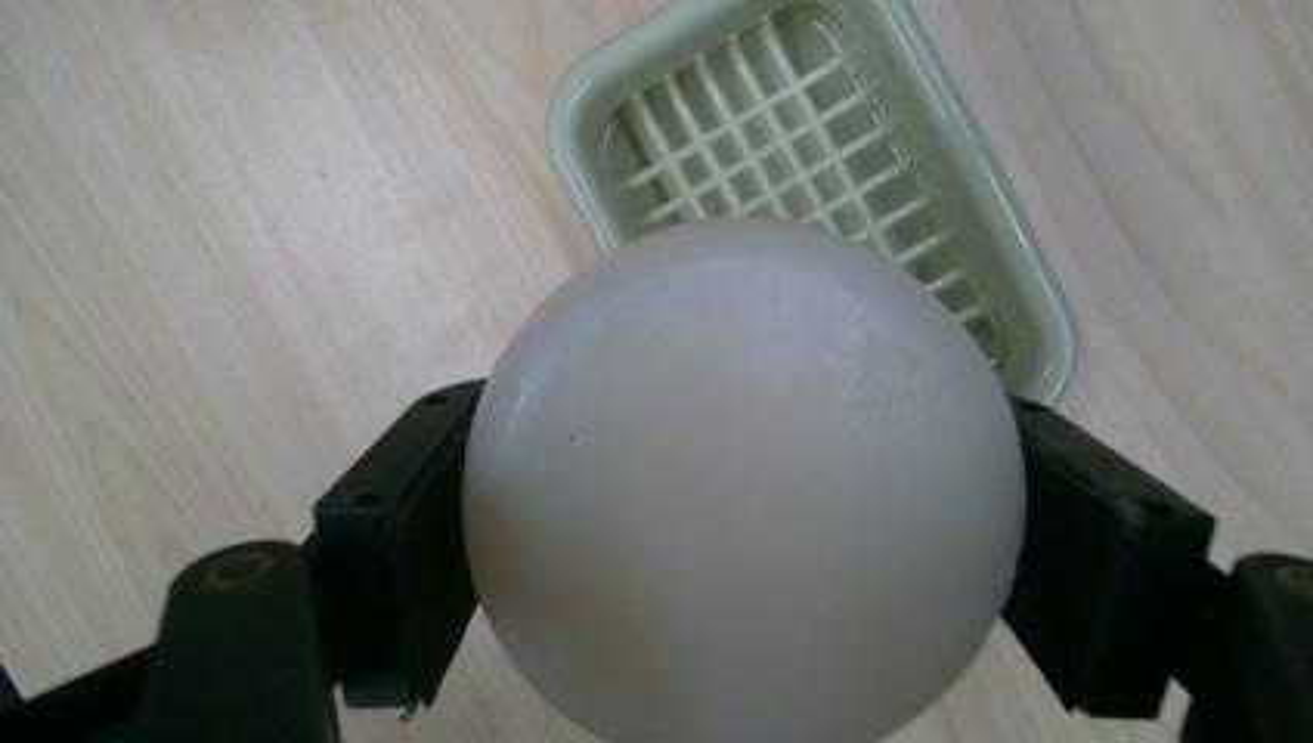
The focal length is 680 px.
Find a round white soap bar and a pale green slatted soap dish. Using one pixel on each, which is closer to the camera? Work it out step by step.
Round white soap bar: pixel (744, 487), depth ≈ 7.2 cm
Pale green slatted soap dish: pixel (772, 106), depth ≈ 16.1 cm
Comparison: 7.2 < 16.1
Closer to the camera: round white soap bar
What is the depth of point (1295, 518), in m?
0.18
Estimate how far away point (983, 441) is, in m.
0.07
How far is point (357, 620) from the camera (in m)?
0.07
